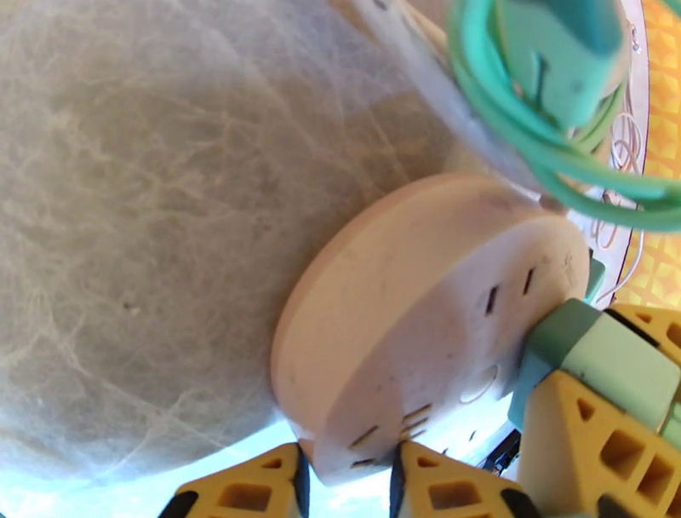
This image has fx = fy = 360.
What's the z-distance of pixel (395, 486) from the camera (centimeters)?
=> Pixel (395, 486) sits about 7.7 cm away.
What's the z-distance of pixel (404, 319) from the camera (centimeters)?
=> Around 6.2 cm.
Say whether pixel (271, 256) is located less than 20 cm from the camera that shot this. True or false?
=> True
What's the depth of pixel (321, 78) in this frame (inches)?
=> It's 2.6 in away.
